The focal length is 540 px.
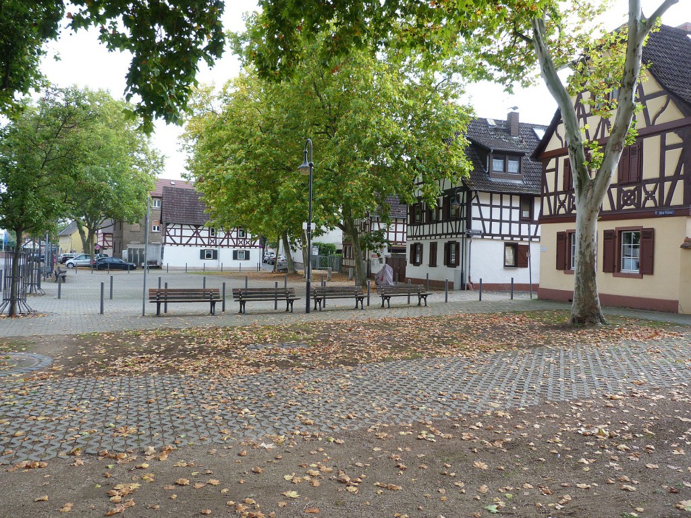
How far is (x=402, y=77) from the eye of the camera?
84.9 feet

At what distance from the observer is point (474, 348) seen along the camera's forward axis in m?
11.1

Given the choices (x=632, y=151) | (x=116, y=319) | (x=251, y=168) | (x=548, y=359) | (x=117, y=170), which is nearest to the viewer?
(x=548, y=359)

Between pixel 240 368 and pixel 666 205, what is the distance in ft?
52.3

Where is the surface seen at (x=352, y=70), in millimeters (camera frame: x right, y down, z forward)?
(315, -8372, 24156)

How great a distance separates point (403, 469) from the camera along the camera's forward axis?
4.81 m

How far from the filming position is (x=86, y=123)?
52.8 feet

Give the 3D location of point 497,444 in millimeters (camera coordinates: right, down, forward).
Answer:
(1527, 1859, 5461)

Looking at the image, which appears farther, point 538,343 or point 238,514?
point 538,343

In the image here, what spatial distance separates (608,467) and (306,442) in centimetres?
281

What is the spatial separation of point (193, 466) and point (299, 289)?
24606 mm

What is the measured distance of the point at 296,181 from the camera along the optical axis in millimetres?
24531

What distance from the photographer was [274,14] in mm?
8383

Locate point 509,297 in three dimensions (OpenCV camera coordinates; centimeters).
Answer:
(757, 179, 2508)

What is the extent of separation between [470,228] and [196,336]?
2107cm

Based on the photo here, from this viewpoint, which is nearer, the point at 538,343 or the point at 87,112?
the point at 538,343

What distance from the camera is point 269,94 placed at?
24.7m

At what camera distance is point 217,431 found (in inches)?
226

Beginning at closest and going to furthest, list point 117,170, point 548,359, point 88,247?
point 548,359, point 117,170, point 88,247

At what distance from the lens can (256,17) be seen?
2314 centimetres

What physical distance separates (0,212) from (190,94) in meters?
9.13

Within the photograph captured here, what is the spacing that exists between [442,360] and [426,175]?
17.3 meters

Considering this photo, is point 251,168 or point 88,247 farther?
point 88,247
